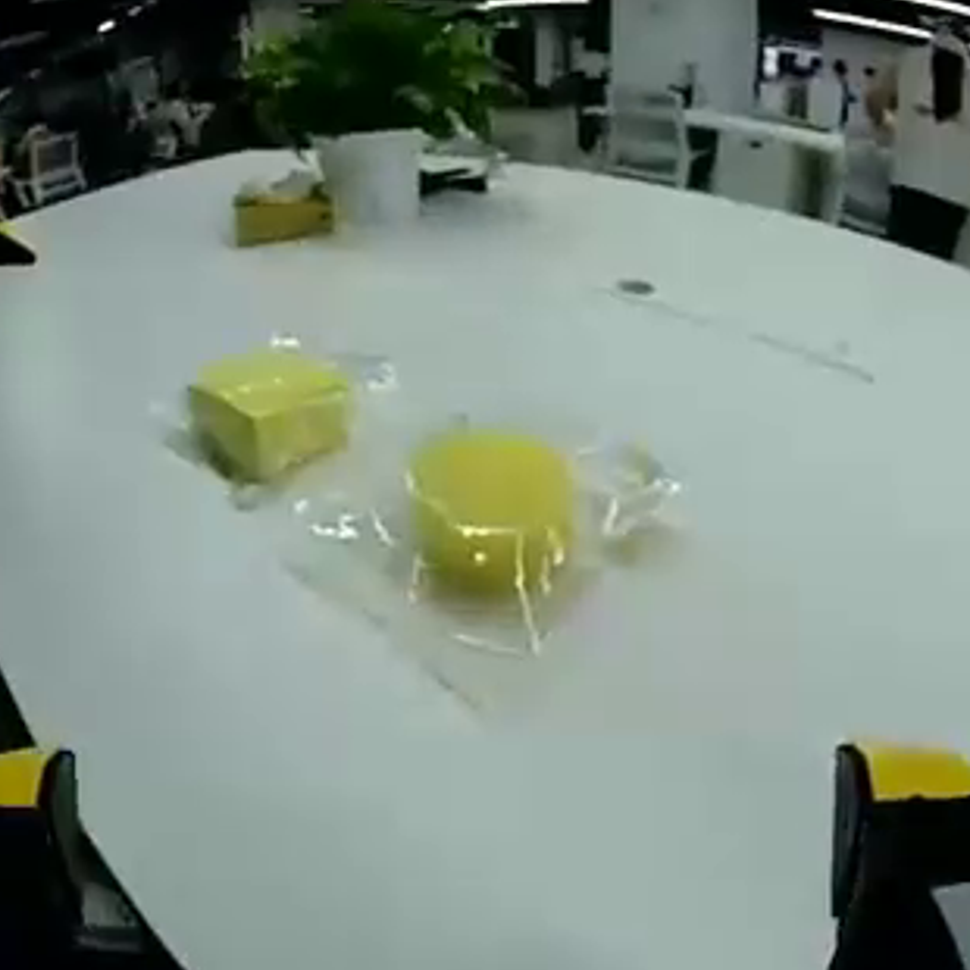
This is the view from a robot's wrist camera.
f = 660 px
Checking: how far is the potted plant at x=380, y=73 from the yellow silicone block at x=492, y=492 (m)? approximately 0.683m
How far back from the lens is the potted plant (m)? approximately 0.726m
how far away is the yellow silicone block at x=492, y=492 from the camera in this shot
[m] approximately 0.283m
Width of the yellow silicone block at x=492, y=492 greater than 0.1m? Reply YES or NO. NO
